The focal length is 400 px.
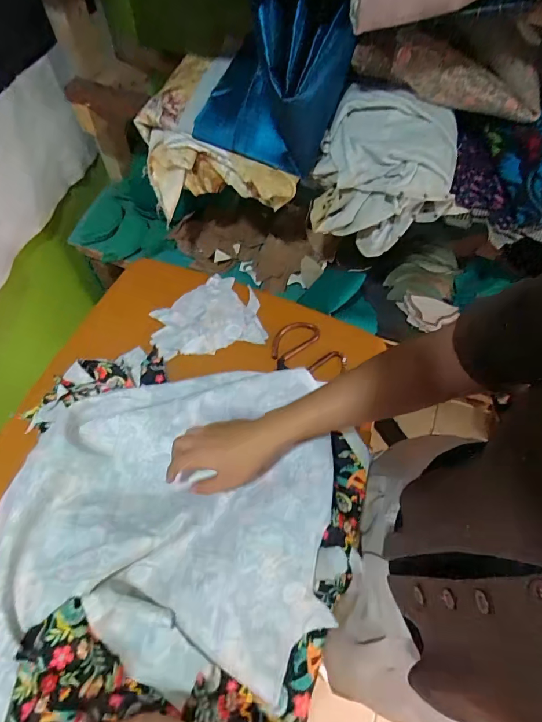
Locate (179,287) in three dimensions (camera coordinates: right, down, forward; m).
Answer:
(-0.189, -0.153, 0.837)

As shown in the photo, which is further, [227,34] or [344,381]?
[227,34]

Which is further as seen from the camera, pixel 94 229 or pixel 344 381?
pixel 94 229

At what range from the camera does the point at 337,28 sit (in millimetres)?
441

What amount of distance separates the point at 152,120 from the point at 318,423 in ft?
1.59

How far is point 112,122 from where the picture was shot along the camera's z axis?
2.432ft

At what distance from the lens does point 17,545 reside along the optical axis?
43.9 cm

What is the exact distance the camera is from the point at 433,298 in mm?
766

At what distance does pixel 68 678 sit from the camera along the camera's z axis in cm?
37.4

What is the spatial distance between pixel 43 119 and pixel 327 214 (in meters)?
0.58

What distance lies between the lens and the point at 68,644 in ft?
1.29

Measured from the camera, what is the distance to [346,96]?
532 mm

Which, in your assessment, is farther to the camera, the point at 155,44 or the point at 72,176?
the point at 72,176

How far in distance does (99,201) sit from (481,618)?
0.93 meters

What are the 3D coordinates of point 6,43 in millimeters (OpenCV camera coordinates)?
(-412, -496, 619)

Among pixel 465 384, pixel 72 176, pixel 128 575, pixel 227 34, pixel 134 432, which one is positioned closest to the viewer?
pixel 465 384

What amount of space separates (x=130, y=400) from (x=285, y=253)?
0.46 m

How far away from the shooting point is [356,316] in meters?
0.76

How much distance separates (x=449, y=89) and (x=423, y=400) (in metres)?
0.41

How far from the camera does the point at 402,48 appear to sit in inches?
18.85

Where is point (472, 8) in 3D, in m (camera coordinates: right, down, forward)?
(0.200, -0.351, 0.394)

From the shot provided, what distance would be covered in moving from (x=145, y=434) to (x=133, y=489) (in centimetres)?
7.0

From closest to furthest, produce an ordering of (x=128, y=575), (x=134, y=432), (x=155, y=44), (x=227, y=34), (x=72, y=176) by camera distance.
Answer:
(x=128, y=575) < (x=134, y=432) < (x=227, y=34) < (x=155, y=44) < (x=72, y=176)
